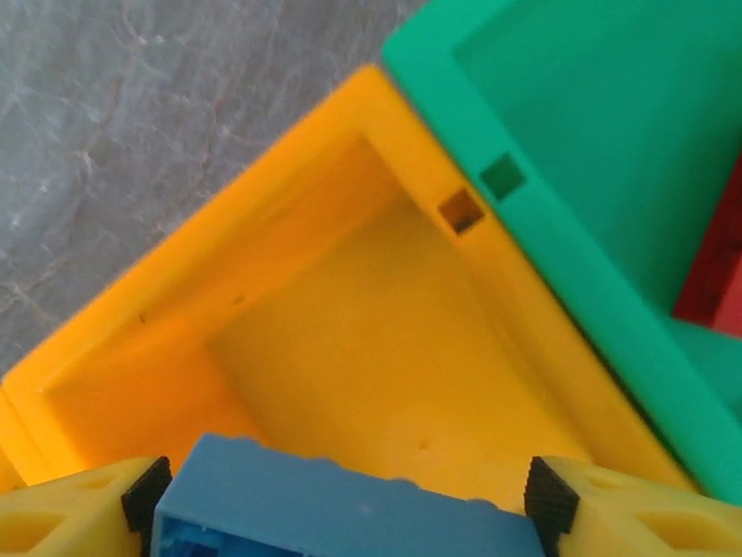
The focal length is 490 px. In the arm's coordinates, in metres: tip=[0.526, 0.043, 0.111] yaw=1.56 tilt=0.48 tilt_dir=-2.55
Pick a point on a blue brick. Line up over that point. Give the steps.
Blue brick: pixel (342, 536)
Where the gripper would land: (349, 479)
Offset right in the image ≈ 0.005 m
Offset up in the image ≈ 0.000 m
Image right, in the arm's axes = (cos(yaw), sin(yaw)) = (cos(1.56), sin(1.56)) = (0.011, 1.000)
Image up, in the arm's axes = (-sin(yaw), cos(yaw)) = (-1.000, 0.011)
Move = offset right · image right + offset up · image up = 0.005 · (0.011, 1.000) + 0.000 · (-1.000, 0.011) = (0.000, 0.005) m
Goal = tip + move = (0.526, 0.043) + (0.000, 0.005) = (0.526, 0.048) m
Length of the move = √(0.000² + 0.005²) = 0.005 m
Lined up before moving (within 0.02 m)? 0.005 < 0.02, so yes
